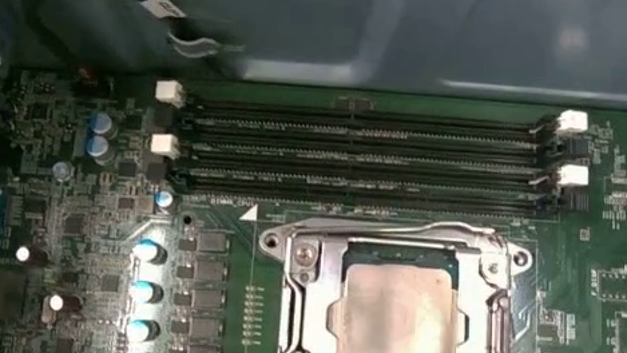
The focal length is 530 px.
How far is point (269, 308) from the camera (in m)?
0.195
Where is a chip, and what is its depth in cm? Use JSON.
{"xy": [399, 321], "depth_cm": 18.8}
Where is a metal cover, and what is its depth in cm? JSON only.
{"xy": [396, 238], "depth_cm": 19.6}
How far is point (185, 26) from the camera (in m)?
0.180
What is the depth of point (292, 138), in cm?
20.2
